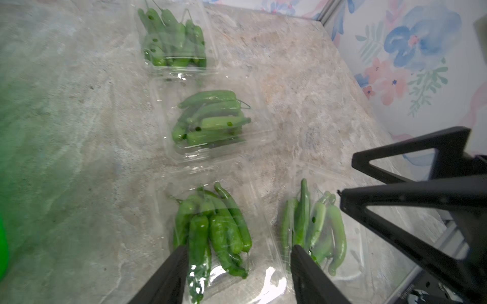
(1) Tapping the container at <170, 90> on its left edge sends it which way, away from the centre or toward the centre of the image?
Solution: toward the centre
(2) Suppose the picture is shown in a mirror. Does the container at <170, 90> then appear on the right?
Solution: yes
